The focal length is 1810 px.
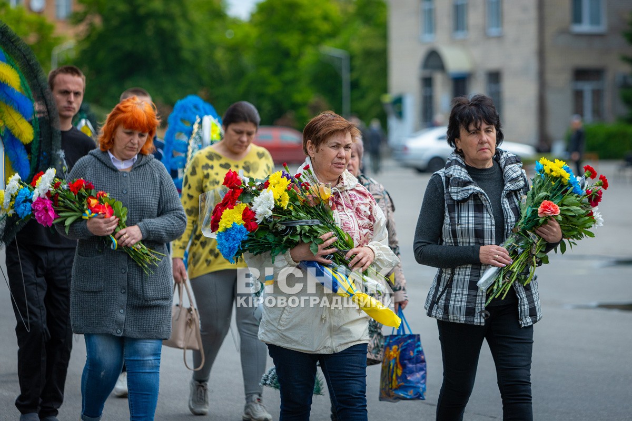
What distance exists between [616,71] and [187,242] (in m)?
67.6

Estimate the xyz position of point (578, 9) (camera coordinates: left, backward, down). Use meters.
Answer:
(-11.16, -76.87, -8.57)

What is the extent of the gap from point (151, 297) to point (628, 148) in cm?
6103

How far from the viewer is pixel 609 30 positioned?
77.4 meters

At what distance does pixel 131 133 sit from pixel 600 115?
2746 inches

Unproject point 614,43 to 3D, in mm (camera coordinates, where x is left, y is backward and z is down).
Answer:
(-12831, -77750, -7169)

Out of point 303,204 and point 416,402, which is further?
point 416,402

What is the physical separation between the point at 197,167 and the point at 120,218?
2722 millimetres

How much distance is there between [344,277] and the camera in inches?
316

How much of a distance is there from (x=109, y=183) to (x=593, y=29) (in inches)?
2729

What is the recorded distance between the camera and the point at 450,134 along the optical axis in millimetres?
8867

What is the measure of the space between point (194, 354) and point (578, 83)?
219ft

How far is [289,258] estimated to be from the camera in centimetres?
807

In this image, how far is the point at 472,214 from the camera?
8562 millimetres

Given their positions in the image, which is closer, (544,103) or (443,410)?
(443,410)

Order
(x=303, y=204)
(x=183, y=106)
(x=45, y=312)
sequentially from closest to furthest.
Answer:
1. (x=303, y=204)
2. (x=45, y=312)
3. (x=183, y=106)

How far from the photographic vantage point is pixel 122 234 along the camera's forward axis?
903cm

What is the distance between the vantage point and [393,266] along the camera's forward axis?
8.30 m

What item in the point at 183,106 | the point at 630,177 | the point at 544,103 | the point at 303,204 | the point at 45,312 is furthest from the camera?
the point at 544,103

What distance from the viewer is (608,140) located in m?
69.7

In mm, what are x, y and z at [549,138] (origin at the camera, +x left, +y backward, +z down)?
(-9797, -76000, -3044)

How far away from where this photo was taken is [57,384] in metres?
10.6

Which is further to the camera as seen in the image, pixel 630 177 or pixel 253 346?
pixel 630 177
